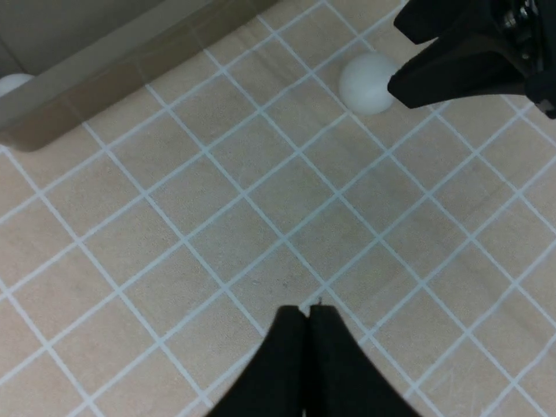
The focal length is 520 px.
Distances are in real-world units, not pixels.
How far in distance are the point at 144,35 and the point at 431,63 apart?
0.14 m

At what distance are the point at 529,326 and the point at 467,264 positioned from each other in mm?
53

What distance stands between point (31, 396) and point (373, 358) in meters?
0.19

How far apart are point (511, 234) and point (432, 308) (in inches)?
3.05

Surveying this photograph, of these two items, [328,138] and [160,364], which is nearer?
[160,364]

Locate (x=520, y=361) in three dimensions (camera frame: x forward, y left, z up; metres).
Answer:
(0.317, -0.149, -0.094)

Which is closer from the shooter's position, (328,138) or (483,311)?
(483,311)

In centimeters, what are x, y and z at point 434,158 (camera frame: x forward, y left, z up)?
(35.8, -10.8, 3.4)

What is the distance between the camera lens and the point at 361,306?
320 millimetres

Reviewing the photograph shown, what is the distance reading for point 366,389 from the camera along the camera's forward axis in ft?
0.26

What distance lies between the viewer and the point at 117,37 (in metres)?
0.27

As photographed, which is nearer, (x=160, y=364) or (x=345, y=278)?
(x=160, y=364)

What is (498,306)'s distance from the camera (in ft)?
1.07

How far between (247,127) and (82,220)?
12.0 cm

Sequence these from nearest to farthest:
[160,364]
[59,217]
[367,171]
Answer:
[160,364], [59,217], [367,171]

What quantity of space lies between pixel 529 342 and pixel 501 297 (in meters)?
0.03

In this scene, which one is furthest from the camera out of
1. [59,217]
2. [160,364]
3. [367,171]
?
[367,171]

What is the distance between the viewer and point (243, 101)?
14.23 inches

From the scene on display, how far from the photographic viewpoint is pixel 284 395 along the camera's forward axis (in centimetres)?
7.9

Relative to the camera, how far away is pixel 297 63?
1.230 ft

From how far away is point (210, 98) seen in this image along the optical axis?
36.0cm

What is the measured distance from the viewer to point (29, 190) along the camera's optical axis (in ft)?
1.08

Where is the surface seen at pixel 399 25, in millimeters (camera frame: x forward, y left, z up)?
(295, -69, 103)
